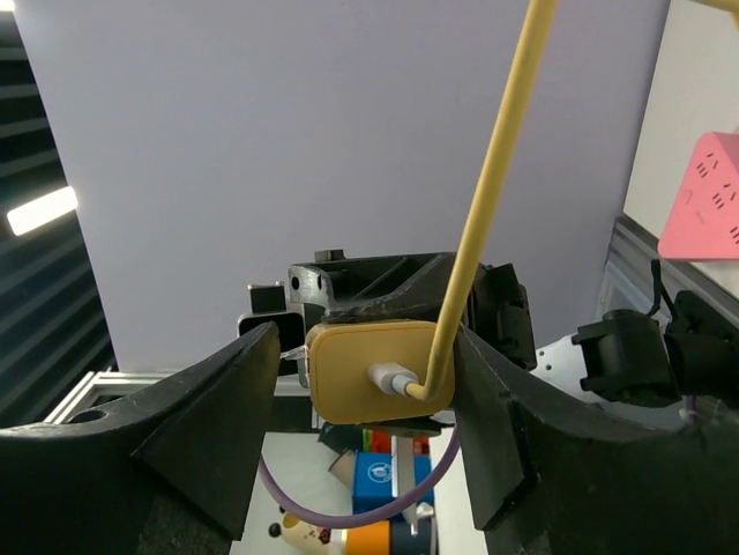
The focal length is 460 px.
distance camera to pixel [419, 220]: 2.3 ft
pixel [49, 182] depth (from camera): 8.1 ft
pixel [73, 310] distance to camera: 8.7 ft
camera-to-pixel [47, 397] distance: 8.1 ft
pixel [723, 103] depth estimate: 1.5 ft
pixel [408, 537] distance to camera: 8.0 ft
